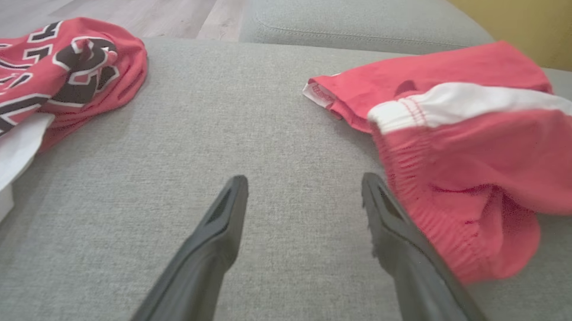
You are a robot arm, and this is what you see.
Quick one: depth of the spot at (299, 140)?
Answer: 22 centimeters
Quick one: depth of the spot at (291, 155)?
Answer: 21 centimeters
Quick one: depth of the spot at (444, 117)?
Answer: 11 centimeters
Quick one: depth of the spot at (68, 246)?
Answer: 16 centimeters
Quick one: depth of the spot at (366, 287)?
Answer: 15 centimeters
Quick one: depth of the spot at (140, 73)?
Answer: 28 centimeters
